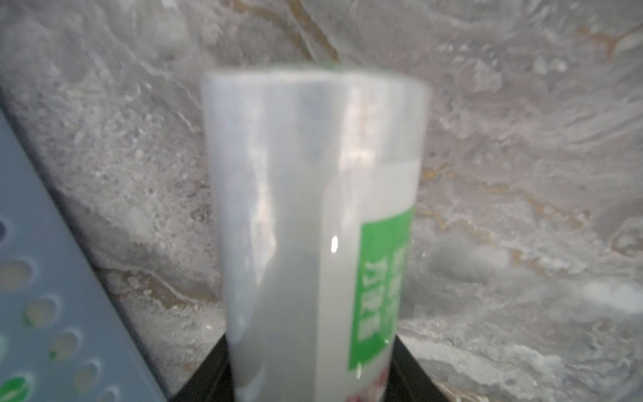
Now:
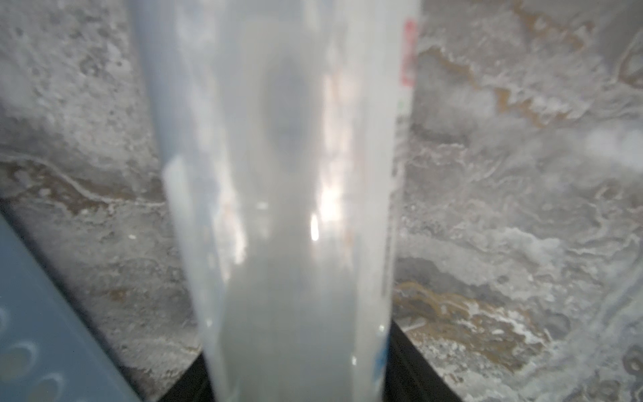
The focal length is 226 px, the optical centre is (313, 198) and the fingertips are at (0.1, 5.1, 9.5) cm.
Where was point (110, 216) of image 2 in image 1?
[194, 312]
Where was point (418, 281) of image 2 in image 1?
[438, 377]
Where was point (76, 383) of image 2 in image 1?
out of view
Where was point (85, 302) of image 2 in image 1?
[162, 369]
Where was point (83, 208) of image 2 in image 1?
[174, 305]
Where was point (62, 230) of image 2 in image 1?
[155, 318]
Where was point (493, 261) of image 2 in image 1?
[503, 368]
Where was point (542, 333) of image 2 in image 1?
out of view
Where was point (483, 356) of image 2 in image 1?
out of view
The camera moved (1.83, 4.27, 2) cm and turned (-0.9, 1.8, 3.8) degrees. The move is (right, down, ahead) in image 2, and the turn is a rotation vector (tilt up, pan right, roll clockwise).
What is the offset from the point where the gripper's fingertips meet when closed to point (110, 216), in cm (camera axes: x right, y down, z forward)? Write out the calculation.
In image 1: (194, 312)
Lens distortion: small
With the camera's turn undone = (194, 312) rotated by (0.9, -1.8, -3.8) degrees = (194, 317)
Shift in y = 317 − 216 = 101 px
Pixels from centre = 317 − 198 = 119 px
Depth = (focal length × move down − pixels from centre × move ahead) / shift = (226 × 4.27 − 119 × 2) / 101 = (965.02 − 238) / 101 = 727.02 / 101 = 7.2 cm
Right of the camera = (x − centre x) × depth / focal length = (110 − 313) × 7.2 / 226 = -6.5 cm
Down from the camera = (y − centre y) × depth / focal length = (216 − 198) × 7.2 / 226 = 0.6 cm
From the fingertips = (right, down, depth) − fingertips = (-6.5, 0.6, 7.2) − (0.1, 5.1, 9.5) = (-6.6, -4.5, -2.3) cm
Between the fingers? no
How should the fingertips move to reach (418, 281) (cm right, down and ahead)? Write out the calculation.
In image 1: (438, 377)
Lens distortion: small, but non-square pixels can throw off triangulation
Estimated depth ≈ 8.8 cm
Right of the camera ≈ 4.1 cm
Down from the camera ≈ 3.0 cm
From the fingertips = (right, down, depth) − fingertips = (4.1, 3.0, 8.8) − (0.1, 5.1, 9.5) = (4.0, -2.1, -0.7) cm
Between the fingers? no
